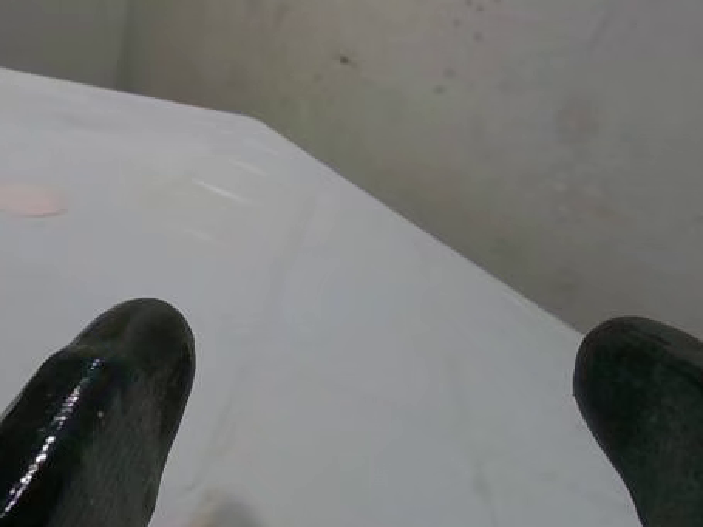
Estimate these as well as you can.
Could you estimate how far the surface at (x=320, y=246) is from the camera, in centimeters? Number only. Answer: 48
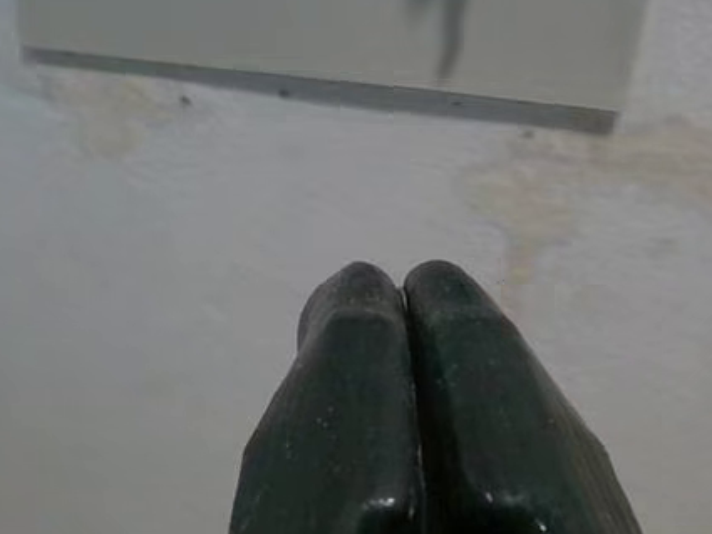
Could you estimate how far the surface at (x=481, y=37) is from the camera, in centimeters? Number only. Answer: 30
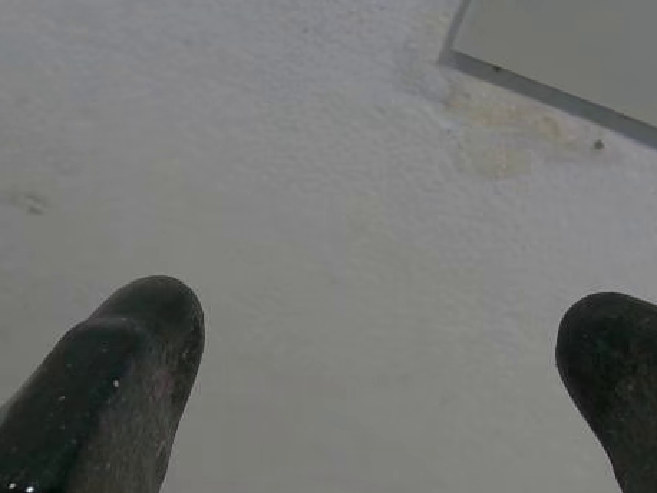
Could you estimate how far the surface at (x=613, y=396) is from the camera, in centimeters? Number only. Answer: 9
